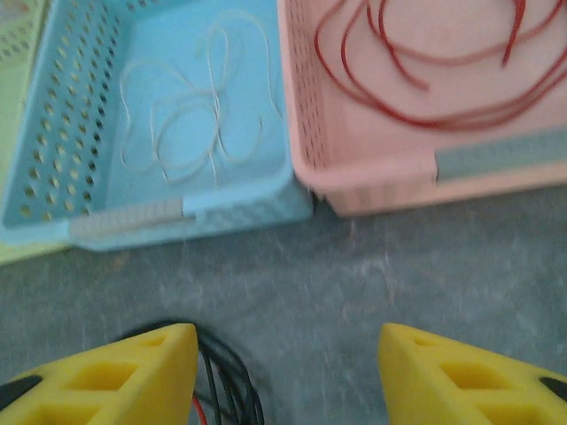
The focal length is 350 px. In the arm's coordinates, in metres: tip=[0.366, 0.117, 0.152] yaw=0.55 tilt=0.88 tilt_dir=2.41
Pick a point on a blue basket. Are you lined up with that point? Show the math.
Blue basket: at (72, 190)
Going straight down, the gripper lands at: (361, 342)
Offset right in the image ≈ -0.223 m
Offset up in the image ≈ 0.119 m
Image right, in the arm's axes = (cos(yaw), sin(yaw)) = (cos(0.55), sin(0.55)) = (0.853, 0.523)
Image up, in the arm's axes = (-sin(yaw), cos(yaw)) = (-0.523, 0.853)
Move = offset right × image right + offset up × image up = -0.223 × (0.853, 0.523) + 0.119 × (-0.523, 0.853) = (-0.252, -0.015) m
New position = tip + move = (0.366, 0.117) + (-0.252, -0.015) = (0.114, 0.102) m
Length of the move = √((-0.252)² + (-0.015)²) = 0.252 m
Lined up (within 0.02 m)? 0.252 ≥ 0.02, so no
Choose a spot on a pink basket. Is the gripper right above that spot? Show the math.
Pink basket: at (497, 158)
Going straight down, the gripper lands at: (361, 342)
Offset right in the image ≈ 0.074 m
Offset up in the image ≈ 0.072 m
Image right, in the arm's axes = (cos(yaw), sin(yaw)) = (cos(0.55), sin(0.55)) = (0.853, 0.523)
Image up, in the arm's axes = (-sin(yaw), cos(yaw)) = (-0.523, 0.853)
Move = offset right × image right + offset up × image up = 0.074 × (0.853, 0.523) + 0.072 × (-0.523, 0.853) = (0.025, 0.100) m
New position = tip + move = (0.366, 0.117) + (0.025, 0.100) = (0.391, 0.217) m
Length of the move = √(0.025² + 0.100²) = 0.103 m
Lined up (within 0.02 m)? 0.103 ≥ 0.02, so no
